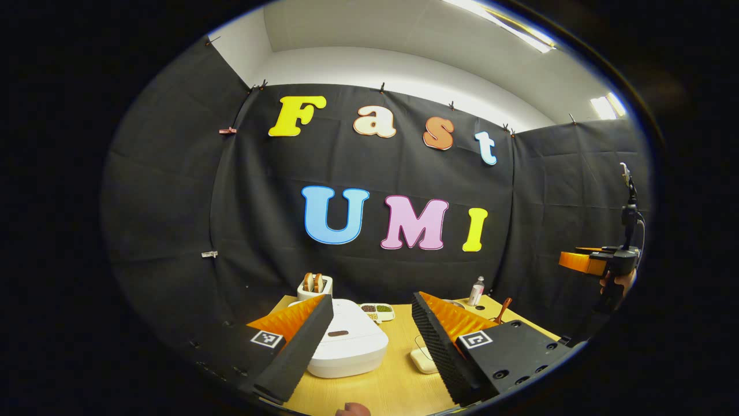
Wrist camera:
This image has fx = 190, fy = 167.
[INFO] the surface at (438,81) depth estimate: 1.009 m
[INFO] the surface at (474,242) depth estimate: 0.961 m
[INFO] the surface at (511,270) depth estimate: 0.890 m
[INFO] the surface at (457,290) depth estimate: 0.943 m
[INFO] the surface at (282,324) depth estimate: 0.084 m
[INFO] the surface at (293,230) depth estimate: 0.851 m
